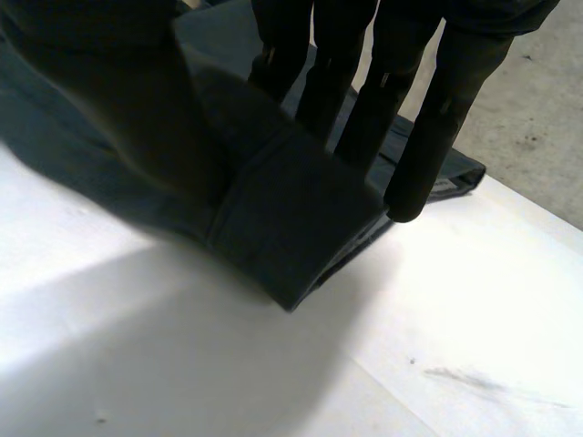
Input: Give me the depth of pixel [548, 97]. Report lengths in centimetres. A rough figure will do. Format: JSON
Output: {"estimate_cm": 51}
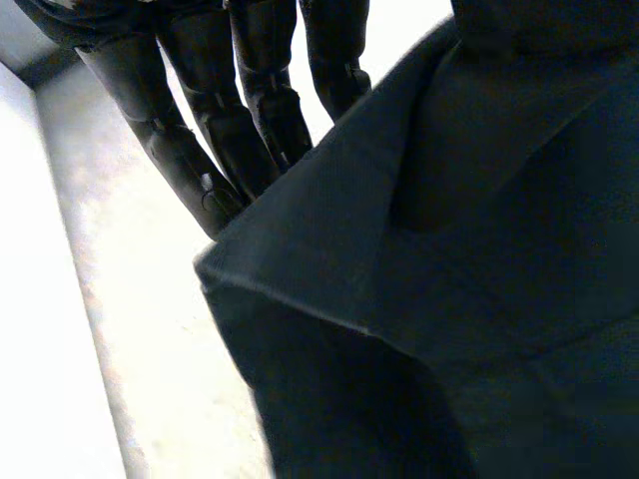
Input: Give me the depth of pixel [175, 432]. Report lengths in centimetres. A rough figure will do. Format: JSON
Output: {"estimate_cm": 60}
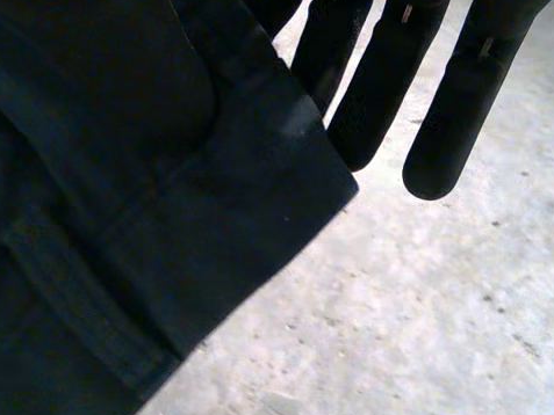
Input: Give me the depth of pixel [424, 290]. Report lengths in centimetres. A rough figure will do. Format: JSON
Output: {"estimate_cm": 62}
